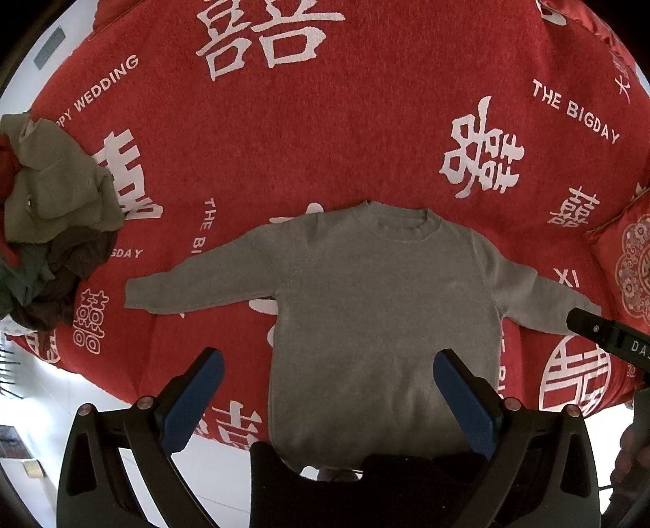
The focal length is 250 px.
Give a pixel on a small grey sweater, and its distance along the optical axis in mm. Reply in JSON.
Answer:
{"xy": [382, 309], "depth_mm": 428}

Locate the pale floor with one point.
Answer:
[41, 406]

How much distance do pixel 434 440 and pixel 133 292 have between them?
72.4 centimetres

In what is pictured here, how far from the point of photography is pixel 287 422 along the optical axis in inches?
14.35

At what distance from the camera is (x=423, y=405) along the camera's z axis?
35.6 centimetres

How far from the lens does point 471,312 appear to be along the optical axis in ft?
1.36

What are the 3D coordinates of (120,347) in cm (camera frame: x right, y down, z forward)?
(-50.7, 17.4, 44.5)

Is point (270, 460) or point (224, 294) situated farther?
point (224, 294)

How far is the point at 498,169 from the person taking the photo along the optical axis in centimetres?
38.3

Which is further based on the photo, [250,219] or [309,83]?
[250,219]

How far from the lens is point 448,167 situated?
0.40 metres

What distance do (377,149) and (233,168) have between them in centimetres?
28.9

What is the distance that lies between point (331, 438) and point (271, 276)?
1.022 feet

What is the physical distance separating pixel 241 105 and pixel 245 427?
1.908 ft

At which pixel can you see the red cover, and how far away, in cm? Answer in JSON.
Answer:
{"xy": [325, 122], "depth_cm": 37.2}

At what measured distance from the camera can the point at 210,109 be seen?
1.169 feet

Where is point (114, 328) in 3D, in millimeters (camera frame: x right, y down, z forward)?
(-535, 131, 458)

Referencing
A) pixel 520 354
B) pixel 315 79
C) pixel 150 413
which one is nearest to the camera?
pixel 150 413

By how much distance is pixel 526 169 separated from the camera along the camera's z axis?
372 millimetres

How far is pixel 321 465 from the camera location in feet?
1.18
